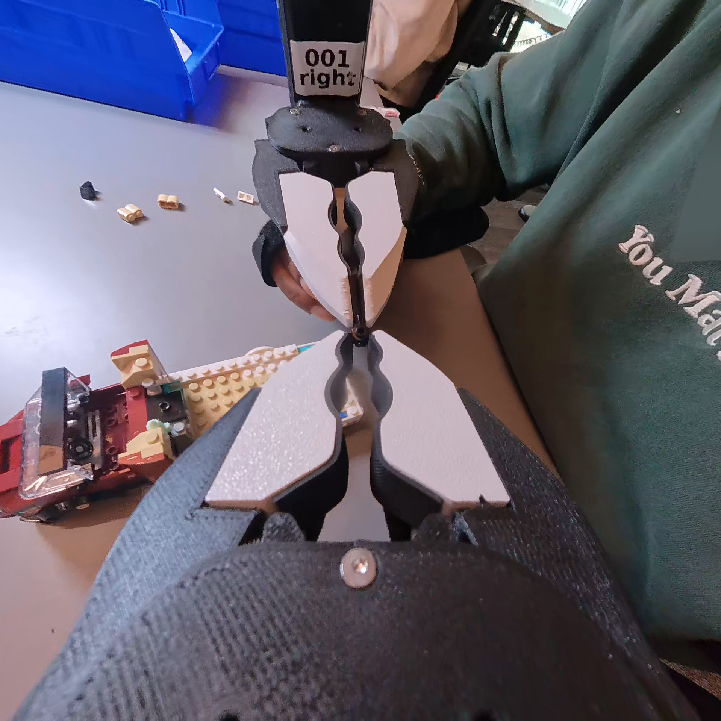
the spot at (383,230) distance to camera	15.0 cm.
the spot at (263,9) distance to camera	49.0 cm.
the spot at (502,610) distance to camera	4.5 cm.
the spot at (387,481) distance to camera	7.1 cm.
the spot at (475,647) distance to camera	4.2 cm.
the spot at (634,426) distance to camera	18.8 cm.
